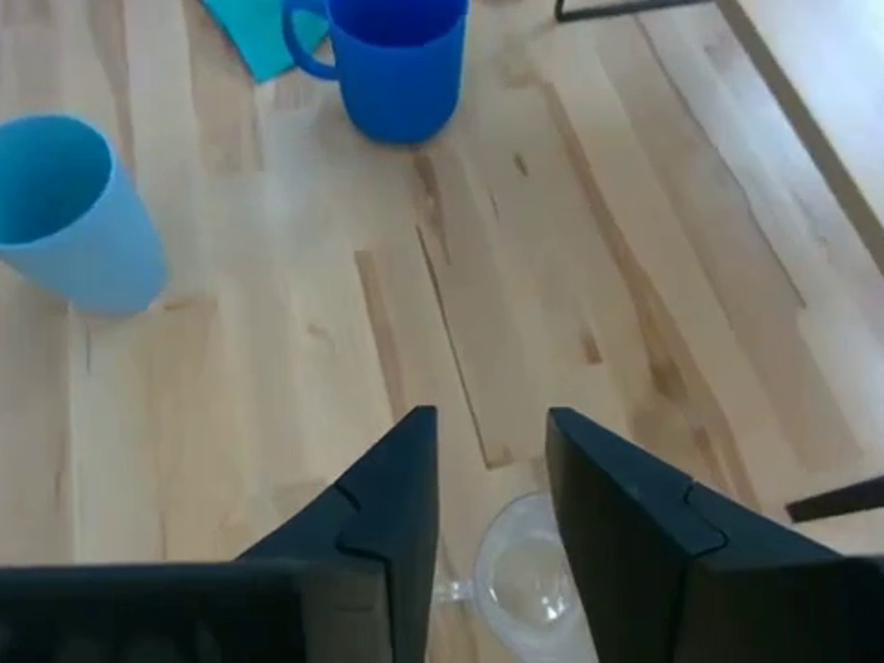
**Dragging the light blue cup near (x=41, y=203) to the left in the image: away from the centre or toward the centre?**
away from the centre

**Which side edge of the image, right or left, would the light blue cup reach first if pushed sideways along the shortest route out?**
left

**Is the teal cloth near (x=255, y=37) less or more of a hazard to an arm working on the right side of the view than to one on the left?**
less

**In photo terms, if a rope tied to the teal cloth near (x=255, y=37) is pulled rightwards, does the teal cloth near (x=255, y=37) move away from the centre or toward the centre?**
toward the centre

